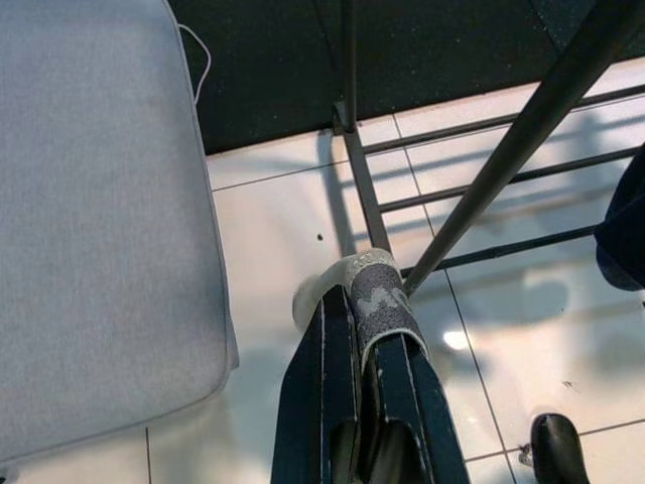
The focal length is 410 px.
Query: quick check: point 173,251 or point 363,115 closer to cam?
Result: Point 173,251
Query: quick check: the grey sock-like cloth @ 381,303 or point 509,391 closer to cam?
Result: The grey sock-like cloth @ 381,303
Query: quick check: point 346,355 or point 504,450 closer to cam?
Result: Point 346,355
